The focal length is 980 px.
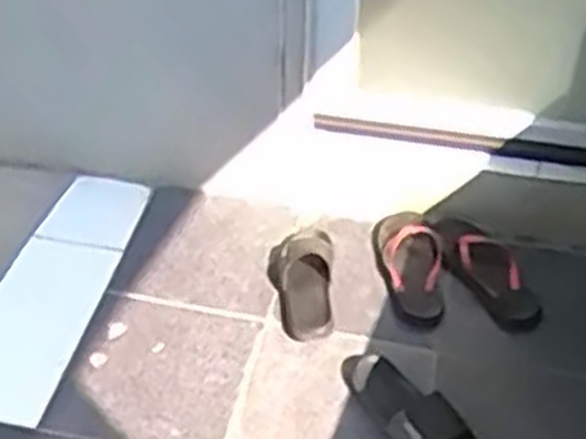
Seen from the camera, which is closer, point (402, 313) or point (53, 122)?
point (402, 313)

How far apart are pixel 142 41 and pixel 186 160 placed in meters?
0.241

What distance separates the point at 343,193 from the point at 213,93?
1.030 feet

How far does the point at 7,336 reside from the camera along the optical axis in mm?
1671

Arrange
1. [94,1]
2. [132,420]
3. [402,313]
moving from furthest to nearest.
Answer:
[94,1] > [402,313] > [132,420]

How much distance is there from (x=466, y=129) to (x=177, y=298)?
0.598 m

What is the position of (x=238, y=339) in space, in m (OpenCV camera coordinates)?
(-0.091, 0.203, 1.668)

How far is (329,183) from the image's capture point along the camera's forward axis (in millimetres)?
1892

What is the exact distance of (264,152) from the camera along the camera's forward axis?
6.236 ft

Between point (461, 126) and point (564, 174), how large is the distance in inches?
8.00

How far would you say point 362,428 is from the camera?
4.988ft

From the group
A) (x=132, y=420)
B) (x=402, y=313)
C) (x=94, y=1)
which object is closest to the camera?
(x=132, y=420)

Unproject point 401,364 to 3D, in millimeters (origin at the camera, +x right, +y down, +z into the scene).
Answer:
(181, 243, 1634)

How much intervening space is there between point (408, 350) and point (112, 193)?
2.221 ft

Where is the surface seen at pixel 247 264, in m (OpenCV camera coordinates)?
(-0.082, 0.083, 1.801)

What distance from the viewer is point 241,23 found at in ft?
5.679

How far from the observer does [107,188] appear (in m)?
1.944

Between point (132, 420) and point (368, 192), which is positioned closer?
point (132, 420)

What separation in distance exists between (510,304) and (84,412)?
73.9 centimetres

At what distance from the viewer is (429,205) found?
1.862 m

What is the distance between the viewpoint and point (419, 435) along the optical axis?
147.2cm

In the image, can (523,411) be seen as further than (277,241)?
No

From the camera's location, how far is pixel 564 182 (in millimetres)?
1740
